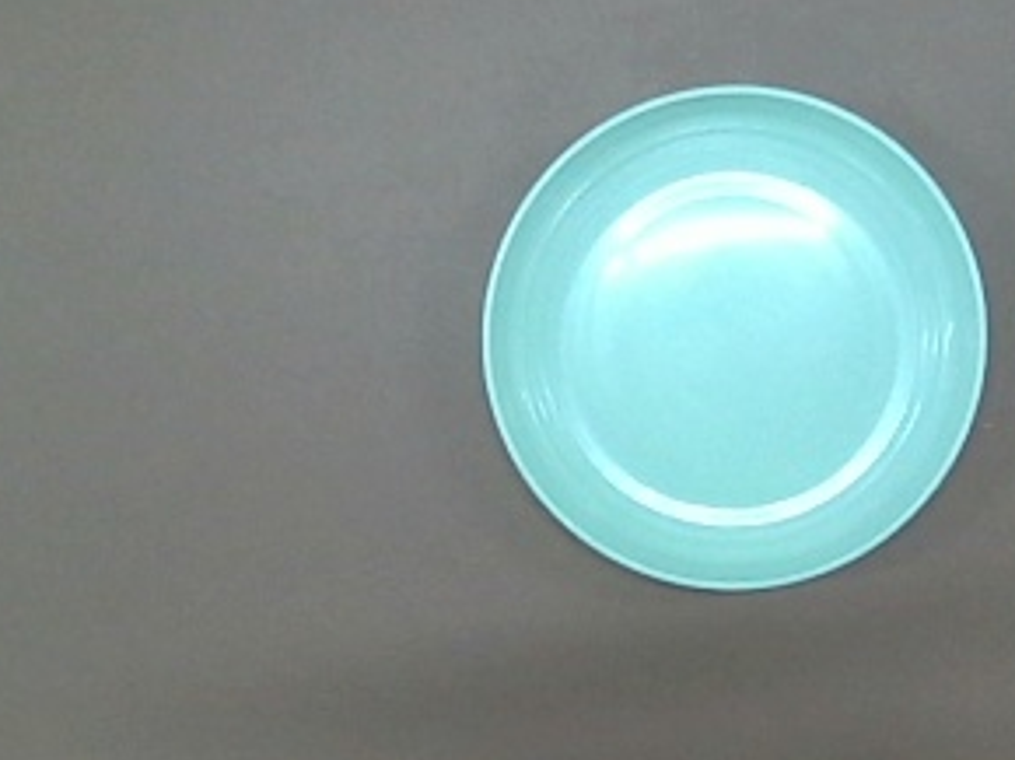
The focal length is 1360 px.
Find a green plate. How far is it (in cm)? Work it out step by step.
Position in the image: (733, 348)
Endpoints: (484, 337), (988, 337)
Size in the image = 988 - 484 = 504 px
Physical size ≈ 19.8 cm
Depth = focal length × physical size / size in the image = 1360 × 19.8 / 504 = 53.4 cm
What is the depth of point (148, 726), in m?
0.571
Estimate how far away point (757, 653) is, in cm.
56.6
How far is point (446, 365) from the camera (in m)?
0.559
